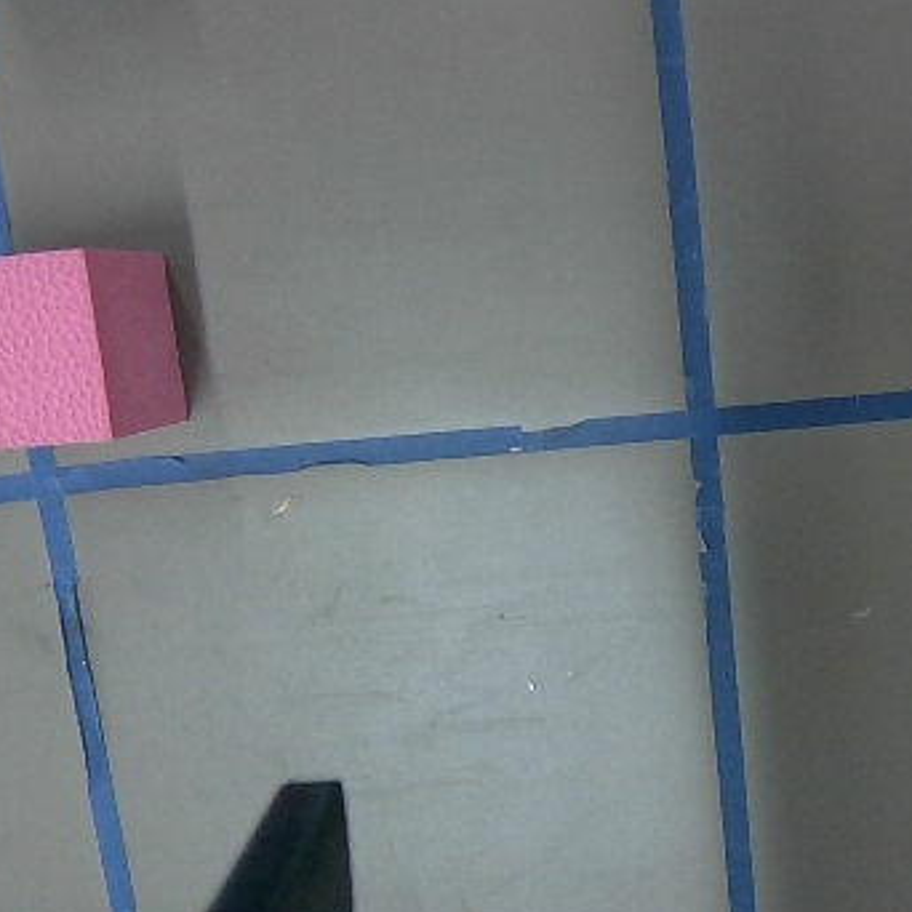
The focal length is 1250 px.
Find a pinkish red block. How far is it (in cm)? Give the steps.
Position in the image: (38, 348)
Endpoints: (34, 255), (53, 444)
Size in pixels = √((53 - 34)² + (444 - 255)²) = 190 px
Physical size ≈ 5.7 cm
Depth = focal length × physical size / size in pixels = 1250 × 5.7 / 190 = 37.5 cm
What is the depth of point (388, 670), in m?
0.459
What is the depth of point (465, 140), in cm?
42.1
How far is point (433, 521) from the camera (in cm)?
44.7
